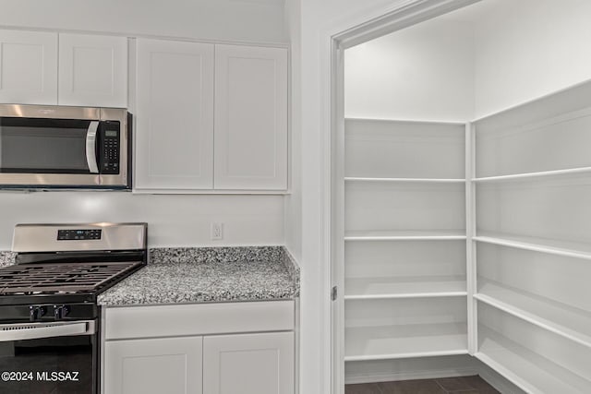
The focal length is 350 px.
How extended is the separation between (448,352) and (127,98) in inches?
104

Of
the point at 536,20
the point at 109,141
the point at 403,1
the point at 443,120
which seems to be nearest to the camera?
the point at 403,1

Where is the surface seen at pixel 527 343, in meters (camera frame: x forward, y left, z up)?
(2.21, -1.46, -0.92)

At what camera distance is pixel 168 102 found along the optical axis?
195 cm

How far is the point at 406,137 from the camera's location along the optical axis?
8.57 feet

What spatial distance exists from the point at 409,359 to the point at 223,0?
2.86 meters

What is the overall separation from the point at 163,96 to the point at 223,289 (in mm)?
1105

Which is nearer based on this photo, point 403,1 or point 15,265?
point 403,1

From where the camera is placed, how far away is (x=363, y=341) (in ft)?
8.29

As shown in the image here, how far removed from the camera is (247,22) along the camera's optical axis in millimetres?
2373

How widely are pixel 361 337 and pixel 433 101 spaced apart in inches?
72.9

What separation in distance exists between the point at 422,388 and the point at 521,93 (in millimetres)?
2128

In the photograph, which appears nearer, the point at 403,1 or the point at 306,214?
the point at 403,1

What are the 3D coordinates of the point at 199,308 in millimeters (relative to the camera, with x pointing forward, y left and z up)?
(1595, 435, -508)

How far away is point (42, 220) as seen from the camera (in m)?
2.16

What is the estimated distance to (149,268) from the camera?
213cm

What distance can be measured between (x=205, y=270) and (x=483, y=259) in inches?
78.0

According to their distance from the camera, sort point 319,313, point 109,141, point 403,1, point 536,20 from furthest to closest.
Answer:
1. point 536,20
2. point 109,141
3. point 319,313
4. point 403,1

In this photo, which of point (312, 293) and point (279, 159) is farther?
point (279, 159)

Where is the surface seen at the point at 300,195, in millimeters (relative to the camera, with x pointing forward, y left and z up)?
(1717, -25, 9)

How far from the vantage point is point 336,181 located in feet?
5.24

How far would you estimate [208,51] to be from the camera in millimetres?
1971

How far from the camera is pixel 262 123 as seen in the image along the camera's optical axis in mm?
2025
